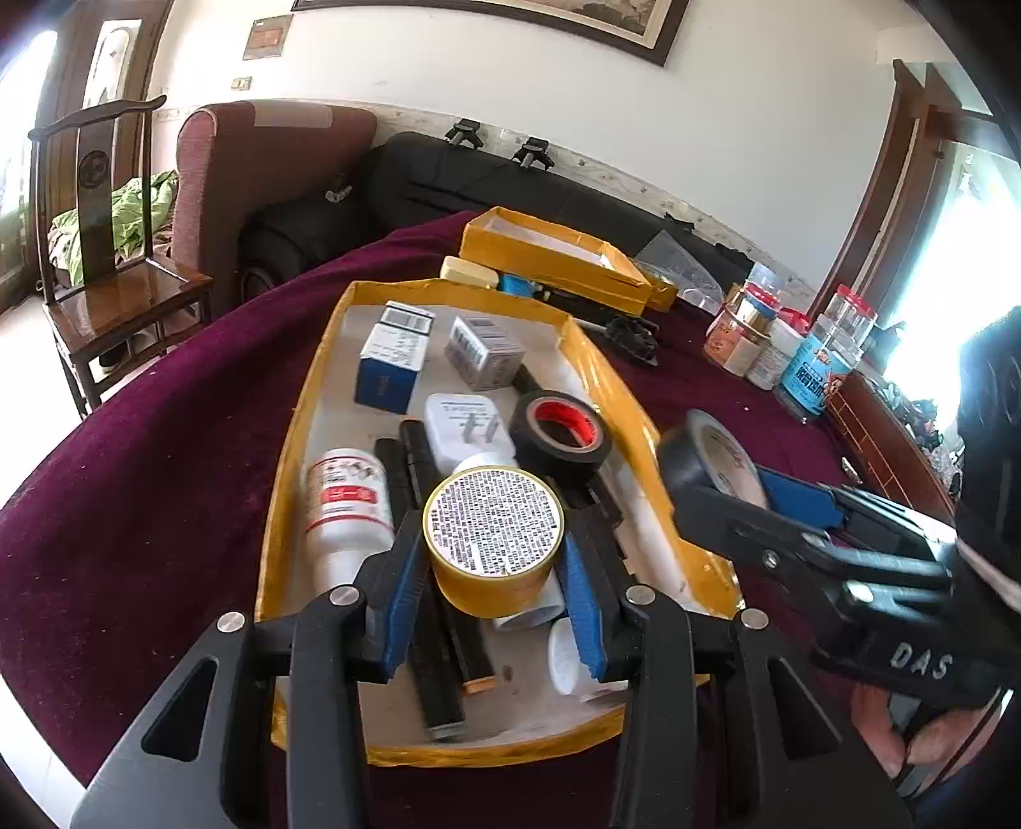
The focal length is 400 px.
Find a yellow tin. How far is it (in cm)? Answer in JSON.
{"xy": [491, 543], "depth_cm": 10.2}
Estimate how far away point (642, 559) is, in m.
0.20
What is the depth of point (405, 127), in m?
1.44
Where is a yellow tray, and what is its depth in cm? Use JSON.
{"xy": [291, 447], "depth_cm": 14.4}
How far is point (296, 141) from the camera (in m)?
1.00
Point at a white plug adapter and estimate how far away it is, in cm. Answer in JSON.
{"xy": [468, 430], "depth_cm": 20.4}
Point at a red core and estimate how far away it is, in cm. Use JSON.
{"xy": [561, 430], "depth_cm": 23.5}
